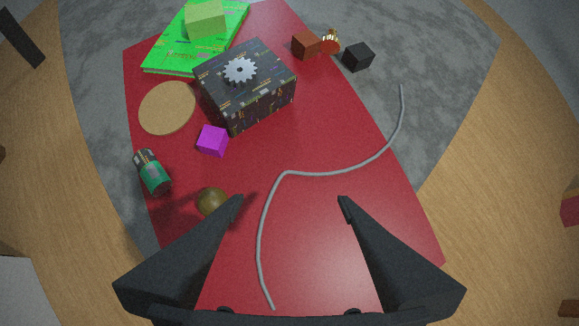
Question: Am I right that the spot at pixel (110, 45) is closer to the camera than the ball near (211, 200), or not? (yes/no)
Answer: no

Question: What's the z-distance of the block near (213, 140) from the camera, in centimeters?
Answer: 29.2 cm

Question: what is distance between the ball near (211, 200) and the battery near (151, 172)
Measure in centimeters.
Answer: 9.2 cm

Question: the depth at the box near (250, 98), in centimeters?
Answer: 28.2 cm

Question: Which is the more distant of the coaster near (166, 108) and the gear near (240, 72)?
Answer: the coaster

